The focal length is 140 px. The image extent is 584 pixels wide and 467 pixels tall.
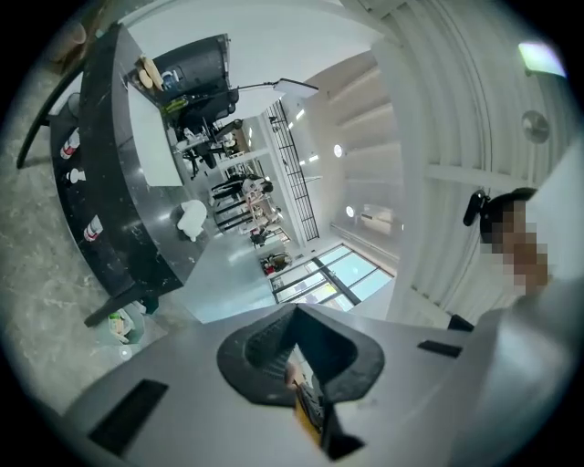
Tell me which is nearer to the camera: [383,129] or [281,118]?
[383,129]

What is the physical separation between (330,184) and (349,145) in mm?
1984

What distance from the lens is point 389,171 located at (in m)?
3.986

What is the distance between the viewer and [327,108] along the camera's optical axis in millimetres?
4668

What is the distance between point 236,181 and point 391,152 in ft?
15.701

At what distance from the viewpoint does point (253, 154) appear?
5.224 m

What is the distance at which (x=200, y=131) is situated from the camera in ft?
4.246

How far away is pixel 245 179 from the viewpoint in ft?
8.833

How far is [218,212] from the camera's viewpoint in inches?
105.55

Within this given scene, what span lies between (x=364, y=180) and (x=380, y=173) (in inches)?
32.88

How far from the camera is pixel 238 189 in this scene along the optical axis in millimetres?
2749

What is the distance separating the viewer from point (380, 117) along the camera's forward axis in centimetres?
326.4

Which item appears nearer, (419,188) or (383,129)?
(419,188)

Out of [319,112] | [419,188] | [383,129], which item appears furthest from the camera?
[319,112]

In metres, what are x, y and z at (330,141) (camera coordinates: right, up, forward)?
(1.646, 4.154, 5.433)

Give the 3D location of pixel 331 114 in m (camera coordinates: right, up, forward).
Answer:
(1.618, 5.169, 4.748)

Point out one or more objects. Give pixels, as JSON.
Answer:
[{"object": "soap dish", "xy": [149, 73]}]

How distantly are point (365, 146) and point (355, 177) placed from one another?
139.2cm
